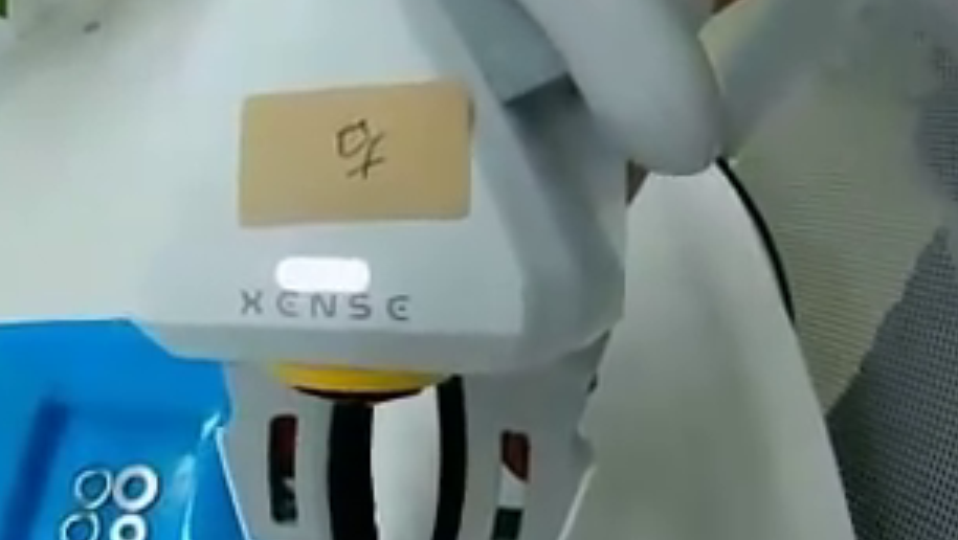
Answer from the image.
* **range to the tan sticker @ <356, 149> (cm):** 7
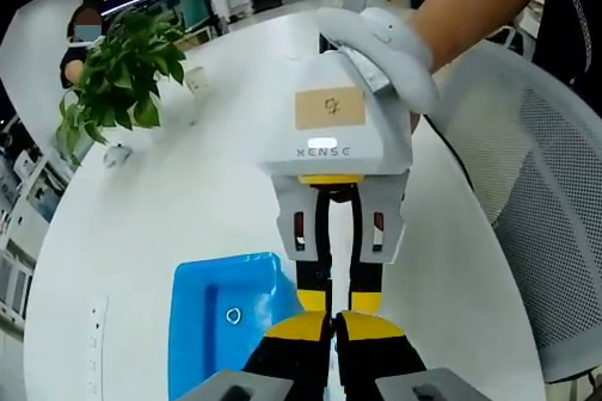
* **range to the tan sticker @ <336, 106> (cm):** 9
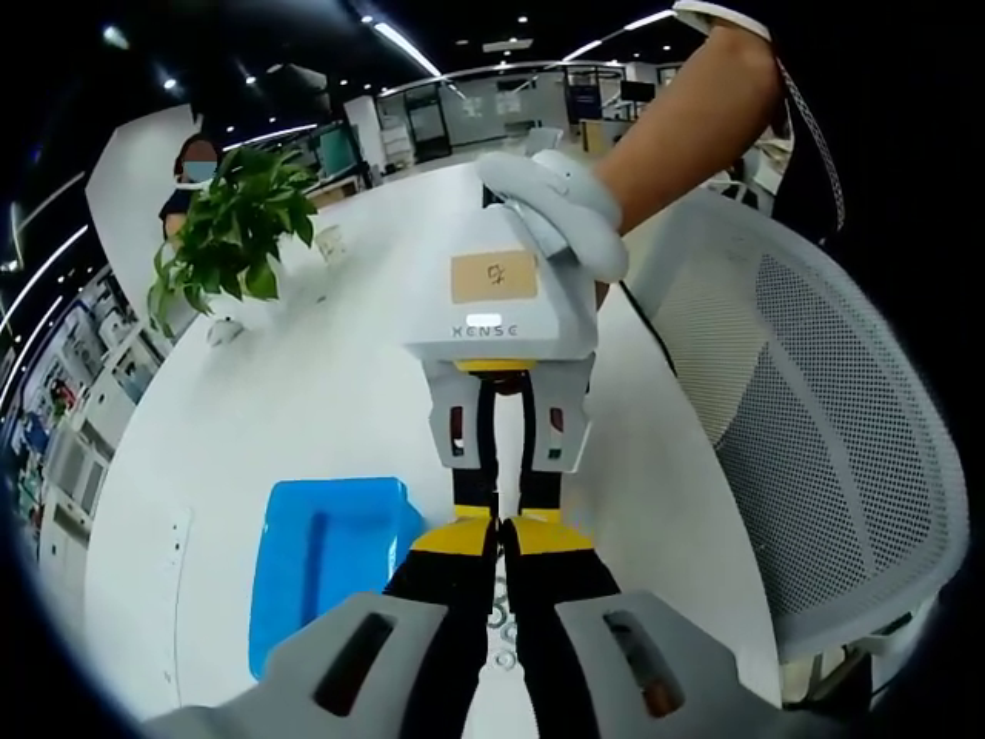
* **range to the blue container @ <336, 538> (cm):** 22
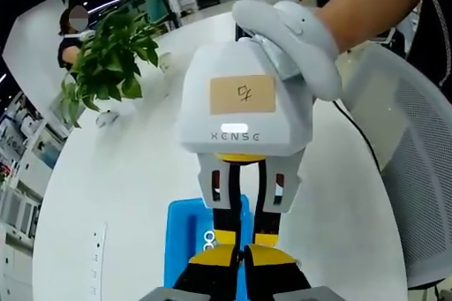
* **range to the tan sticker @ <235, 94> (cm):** 7
